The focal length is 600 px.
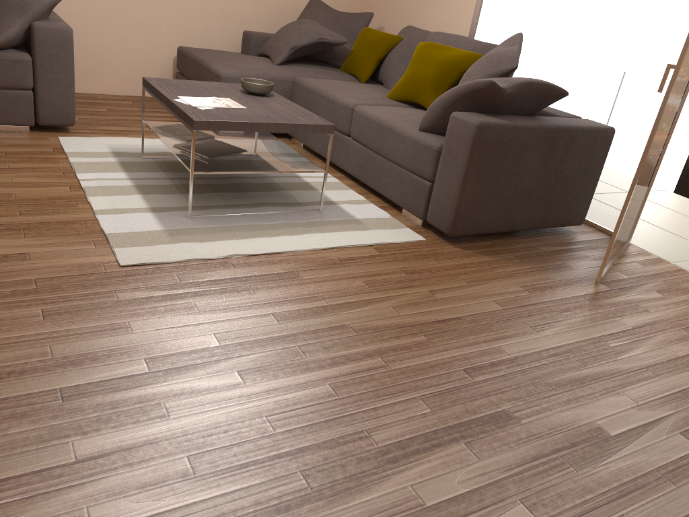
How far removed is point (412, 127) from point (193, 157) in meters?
1.46

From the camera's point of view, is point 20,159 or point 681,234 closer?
point 20,159

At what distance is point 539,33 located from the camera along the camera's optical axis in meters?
4.70

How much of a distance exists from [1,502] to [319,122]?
2.59m

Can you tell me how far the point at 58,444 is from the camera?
171 cm

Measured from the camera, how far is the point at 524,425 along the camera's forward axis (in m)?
2.14

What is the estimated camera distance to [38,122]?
4304 millimetres

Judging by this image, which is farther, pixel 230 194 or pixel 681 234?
pixel 681 234

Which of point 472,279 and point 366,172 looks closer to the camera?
point 472,279

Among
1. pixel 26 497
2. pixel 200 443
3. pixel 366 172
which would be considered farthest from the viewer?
pixel 366 172

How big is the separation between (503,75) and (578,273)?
54.0 inches

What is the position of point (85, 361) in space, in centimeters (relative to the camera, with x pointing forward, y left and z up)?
(207, 90, -36)

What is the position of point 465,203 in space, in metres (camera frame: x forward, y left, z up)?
(3.51, -0.71, 0.32)

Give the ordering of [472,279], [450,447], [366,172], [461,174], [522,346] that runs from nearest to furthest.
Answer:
[450,447] → [522,346] → [472,279] → [461,174] → [366,172]

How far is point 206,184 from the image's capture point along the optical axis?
3.88 meters

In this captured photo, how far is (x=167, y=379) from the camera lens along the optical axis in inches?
80.8

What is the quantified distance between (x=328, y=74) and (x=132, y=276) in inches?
131

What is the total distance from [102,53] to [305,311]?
14.0 ft

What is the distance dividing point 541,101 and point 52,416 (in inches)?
125

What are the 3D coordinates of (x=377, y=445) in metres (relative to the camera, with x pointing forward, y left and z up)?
(1.92, -0.11, -0.60)

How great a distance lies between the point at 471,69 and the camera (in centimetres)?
409

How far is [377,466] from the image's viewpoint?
1836mm

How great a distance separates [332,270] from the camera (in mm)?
3036
